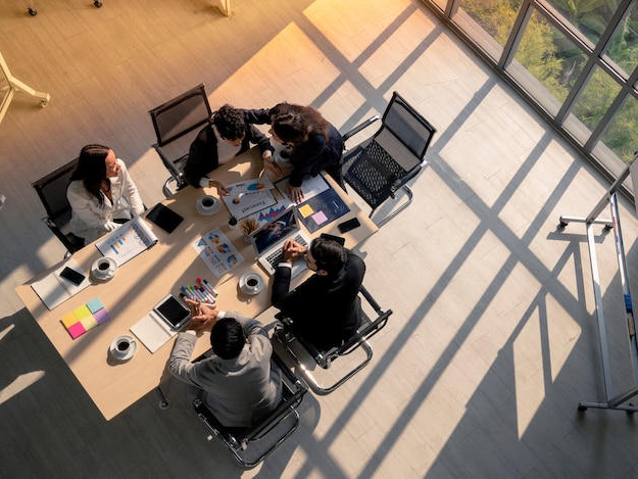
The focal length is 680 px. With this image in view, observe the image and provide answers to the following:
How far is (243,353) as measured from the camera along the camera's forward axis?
3.53 meters

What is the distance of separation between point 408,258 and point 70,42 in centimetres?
353

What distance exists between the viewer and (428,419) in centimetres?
471

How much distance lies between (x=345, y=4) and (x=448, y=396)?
386cm

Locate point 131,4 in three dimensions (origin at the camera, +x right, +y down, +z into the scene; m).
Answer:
(-1.74, -2.17, 6.31)

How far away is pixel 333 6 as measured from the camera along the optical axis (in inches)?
258

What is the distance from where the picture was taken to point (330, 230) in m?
4.33

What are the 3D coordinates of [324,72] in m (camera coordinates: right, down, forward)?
(0.05, -1.50, 6.14)

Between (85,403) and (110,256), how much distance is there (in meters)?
1.12

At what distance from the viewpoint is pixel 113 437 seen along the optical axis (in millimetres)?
4456

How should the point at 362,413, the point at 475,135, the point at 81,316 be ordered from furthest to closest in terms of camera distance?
the point at 475,135 → the point at 362,413 → the point at 81,316

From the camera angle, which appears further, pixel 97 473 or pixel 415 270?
pixel 415 270

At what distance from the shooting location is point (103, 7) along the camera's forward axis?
6272mm

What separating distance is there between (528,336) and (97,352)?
10.1 ft

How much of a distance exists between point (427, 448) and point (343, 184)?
1.92 metres

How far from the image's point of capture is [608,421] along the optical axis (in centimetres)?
481

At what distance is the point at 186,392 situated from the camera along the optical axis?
403 cm

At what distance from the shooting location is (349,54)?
247 inches

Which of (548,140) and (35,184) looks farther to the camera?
(548,140)

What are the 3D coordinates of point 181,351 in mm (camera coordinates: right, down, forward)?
(-762, 621, 3773)

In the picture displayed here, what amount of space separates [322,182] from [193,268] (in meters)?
1.05

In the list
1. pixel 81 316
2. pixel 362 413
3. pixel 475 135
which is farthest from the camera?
pixel 475 135

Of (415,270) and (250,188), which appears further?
(415,270)
